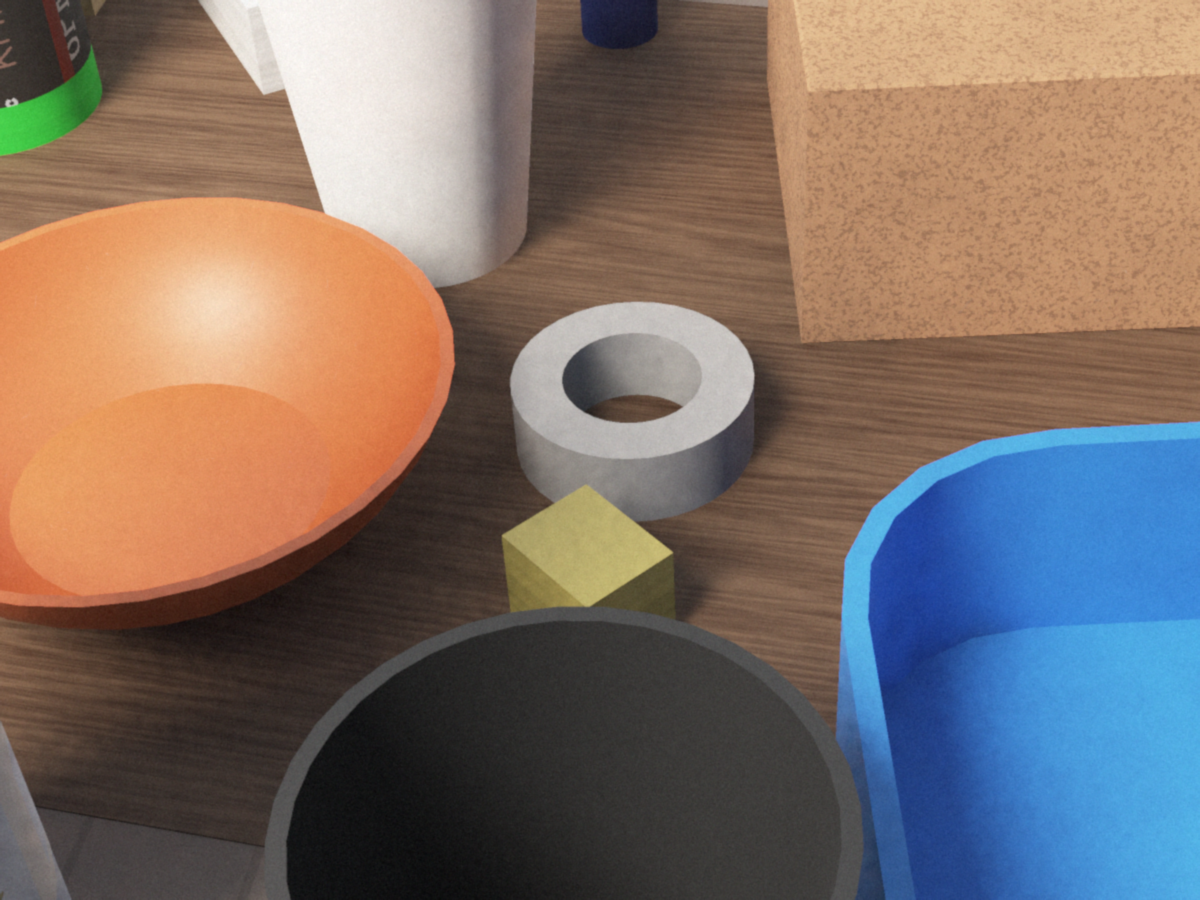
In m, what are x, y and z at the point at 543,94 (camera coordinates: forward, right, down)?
(0.566, -0.017, -0.105)

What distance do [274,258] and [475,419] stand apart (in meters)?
0.064

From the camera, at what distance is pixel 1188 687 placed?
1.259 ft

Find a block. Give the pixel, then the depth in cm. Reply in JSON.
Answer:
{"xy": [587, 560], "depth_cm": 38.8}

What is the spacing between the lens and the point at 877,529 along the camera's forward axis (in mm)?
349

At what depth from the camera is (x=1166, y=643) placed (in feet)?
1.288

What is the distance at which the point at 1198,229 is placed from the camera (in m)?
0.451

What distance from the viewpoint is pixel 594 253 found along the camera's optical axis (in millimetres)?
507

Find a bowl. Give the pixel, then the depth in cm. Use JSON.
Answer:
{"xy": [201, 404], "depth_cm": 46.3}

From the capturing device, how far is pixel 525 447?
1.431 ft

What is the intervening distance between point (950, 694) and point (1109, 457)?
0.190 ft

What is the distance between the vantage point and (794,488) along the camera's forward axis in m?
0.436

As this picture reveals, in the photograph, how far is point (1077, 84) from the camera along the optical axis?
1.394 feet

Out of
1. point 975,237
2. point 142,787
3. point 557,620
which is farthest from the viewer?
point 975,237

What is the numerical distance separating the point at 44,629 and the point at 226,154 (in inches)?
7.23

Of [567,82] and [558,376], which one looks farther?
[567,82]

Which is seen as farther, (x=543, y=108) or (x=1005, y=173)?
(x=543, y=108)

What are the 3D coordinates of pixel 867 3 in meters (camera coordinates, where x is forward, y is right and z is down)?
(0.452, 0.063, -0.105)

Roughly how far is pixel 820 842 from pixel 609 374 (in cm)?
19.6
